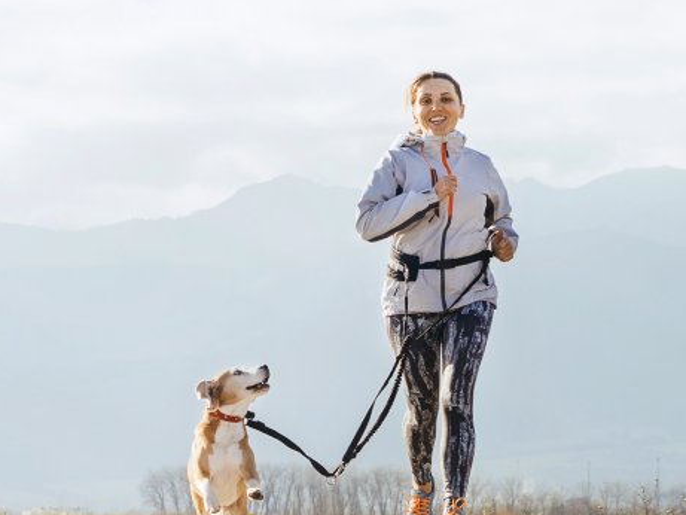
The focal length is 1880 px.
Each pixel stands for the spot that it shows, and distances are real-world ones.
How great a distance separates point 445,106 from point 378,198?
75 centimetres

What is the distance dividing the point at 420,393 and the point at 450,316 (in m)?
0.65

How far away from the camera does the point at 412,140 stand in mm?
11972

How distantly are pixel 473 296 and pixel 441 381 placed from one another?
58 cm

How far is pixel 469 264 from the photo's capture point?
38.4 ft

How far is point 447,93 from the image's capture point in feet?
39.2

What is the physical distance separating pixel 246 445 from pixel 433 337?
59.9 inches

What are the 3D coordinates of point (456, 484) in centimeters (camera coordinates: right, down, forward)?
(68, 136, 1126)

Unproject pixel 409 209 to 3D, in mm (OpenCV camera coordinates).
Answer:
(409, -295, 11472)

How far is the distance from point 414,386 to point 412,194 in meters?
1.33

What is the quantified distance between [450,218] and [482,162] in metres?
0.50

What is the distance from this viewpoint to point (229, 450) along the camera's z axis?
12168 mm

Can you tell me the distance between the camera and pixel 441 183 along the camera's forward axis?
11435mm

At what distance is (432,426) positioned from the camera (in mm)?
12281

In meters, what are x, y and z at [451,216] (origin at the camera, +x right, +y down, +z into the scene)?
(0.68, -0.26, 11.73)

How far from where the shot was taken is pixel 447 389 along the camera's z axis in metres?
11.6

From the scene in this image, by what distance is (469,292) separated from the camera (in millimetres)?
11688

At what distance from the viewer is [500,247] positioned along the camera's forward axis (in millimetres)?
11580
